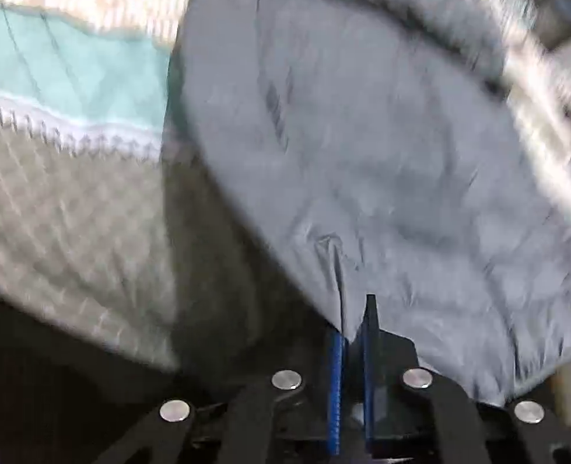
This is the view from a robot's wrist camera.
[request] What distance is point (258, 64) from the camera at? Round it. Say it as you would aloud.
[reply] Nine inches
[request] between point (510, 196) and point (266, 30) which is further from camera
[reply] Point (510, 196)
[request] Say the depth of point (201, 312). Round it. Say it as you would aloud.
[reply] Seven inches
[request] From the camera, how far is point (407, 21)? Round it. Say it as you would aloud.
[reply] Fourteen inches
